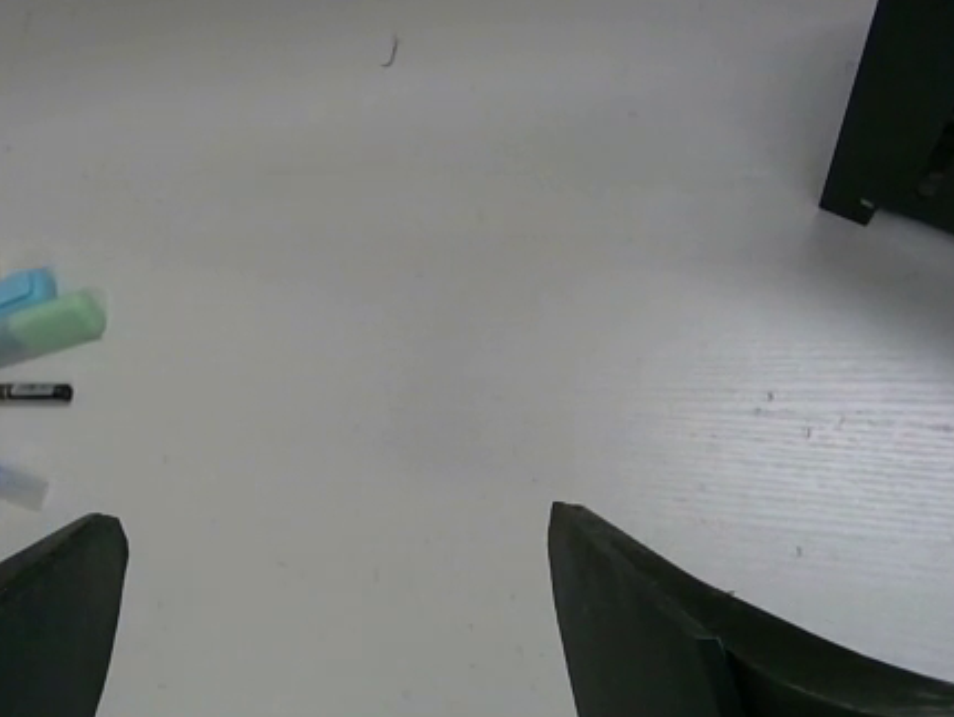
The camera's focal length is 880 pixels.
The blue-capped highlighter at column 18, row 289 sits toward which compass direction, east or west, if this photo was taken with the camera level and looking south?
East
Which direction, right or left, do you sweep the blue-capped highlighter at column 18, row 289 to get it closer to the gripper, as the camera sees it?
Right
